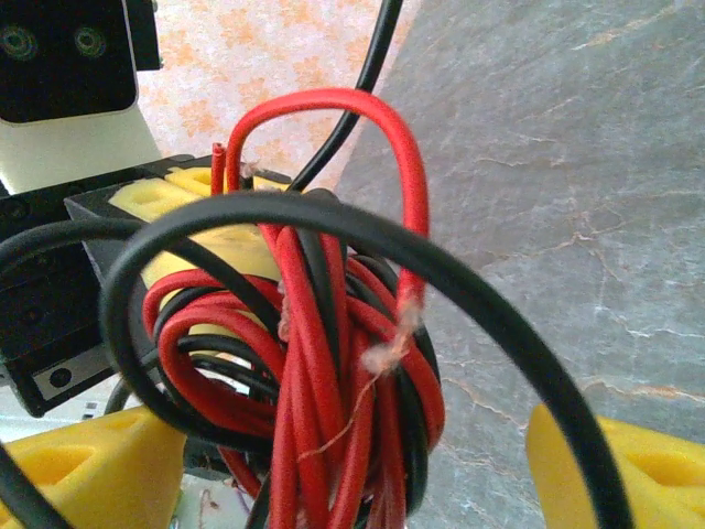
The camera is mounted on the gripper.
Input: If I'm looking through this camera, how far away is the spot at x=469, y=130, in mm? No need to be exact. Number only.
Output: 424
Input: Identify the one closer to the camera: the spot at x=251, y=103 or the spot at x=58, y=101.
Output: spot at x=58, y=101
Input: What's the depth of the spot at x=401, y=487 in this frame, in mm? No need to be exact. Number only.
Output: 67
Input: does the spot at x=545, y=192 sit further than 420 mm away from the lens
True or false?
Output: False.
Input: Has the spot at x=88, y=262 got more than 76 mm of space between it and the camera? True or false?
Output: True.
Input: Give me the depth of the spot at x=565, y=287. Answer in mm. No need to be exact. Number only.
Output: 274
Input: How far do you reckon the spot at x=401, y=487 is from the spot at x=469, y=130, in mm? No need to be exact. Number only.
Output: 407
